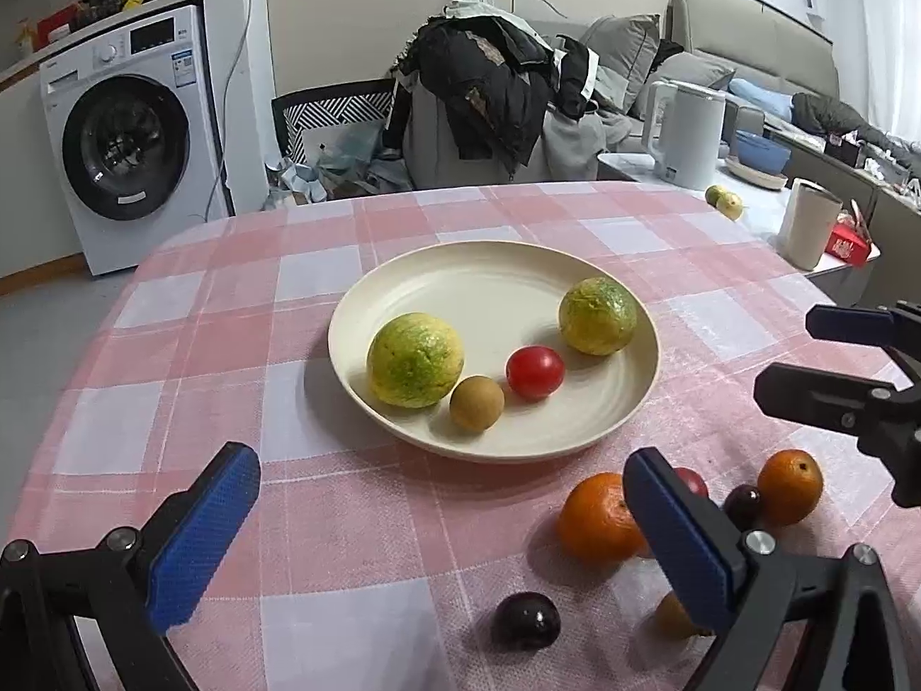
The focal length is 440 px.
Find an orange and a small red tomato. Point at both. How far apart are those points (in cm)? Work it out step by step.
Orange: at (599, 530), depth ≈ 14.5 cm
Small red tomato: at (536, 370), depth ≈ 21.9 cm
Difference across the image ≈ 5.6 cm
Depth difference = 21.9 − 14.5 = 7.4 cm
Straight-line distance = √(difference across the image² + depth difference²) = √(5.6² + 7.4²) = 9.3 cm
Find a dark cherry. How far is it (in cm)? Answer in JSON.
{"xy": [528, 622], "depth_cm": 12.3}
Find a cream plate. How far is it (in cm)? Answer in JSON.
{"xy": [501, 293], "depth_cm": 31.0}
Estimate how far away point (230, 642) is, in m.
0.126
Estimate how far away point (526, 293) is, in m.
0.311
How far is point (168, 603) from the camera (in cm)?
5.6
